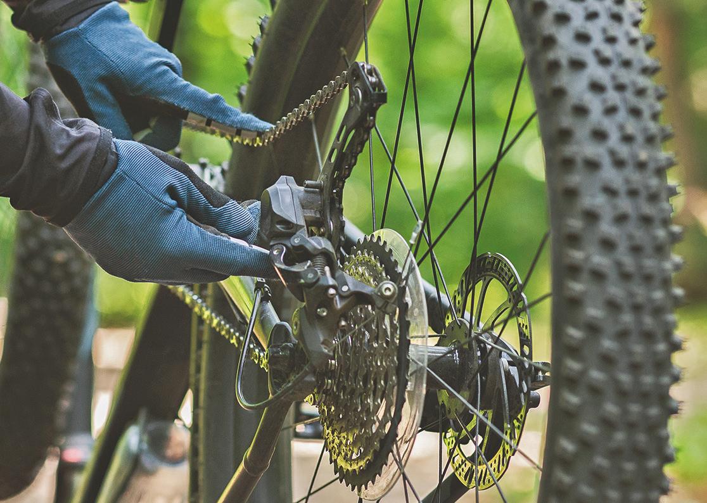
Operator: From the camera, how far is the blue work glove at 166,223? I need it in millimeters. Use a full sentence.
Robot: The distance between the lens and the blue work glove at 166,223 is 1041 mm.
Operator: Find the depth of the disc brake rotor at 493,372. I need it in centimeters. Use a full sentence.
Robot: The disc brake rotor at 493,372 sits 106.0 cm from the camera.
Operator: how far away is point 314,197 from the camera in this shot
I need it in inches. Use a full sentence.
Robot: In this image, the depth of point 314,197 is roughly 43.3 in.
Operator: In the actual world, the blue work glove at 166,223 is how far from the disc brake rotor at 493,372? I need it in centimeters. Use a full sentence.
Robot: The vector from the blue work glove at 166,223 to the disc brake rotor at 493,372 has a length of 23.9 cm.
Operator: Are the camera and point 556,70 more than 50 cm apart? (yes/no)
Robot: Yes.
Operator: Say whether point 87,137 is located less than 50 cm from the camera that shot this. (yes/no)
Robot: No.
